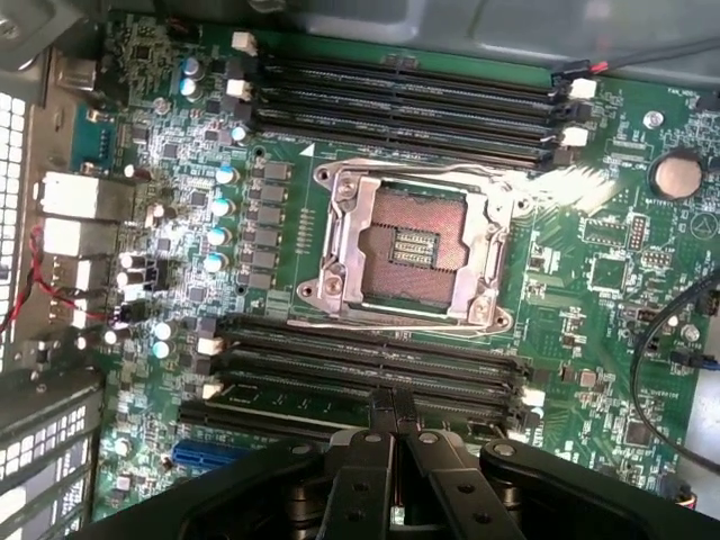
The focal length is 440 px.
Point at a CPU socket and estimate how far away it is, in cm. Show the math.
Position in the image: (413, 252)
Opposite edges: (410, 328), (419, 166)
Size in pixels = √((419 - 410)² + (328 - 166)²) = 162 px
Actual size ≈ 7.6 cm
Distance = focal length · actual size / size in pixels = 440 · 7.6 / 162 = 20.6 cm
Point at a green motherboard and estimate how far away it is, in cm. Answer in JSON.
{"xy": [603, 250], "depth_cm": 20.5}
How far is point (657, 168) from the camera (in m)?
0.198
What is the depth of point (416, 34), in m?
0.195
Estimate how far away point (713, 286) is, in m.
0.200
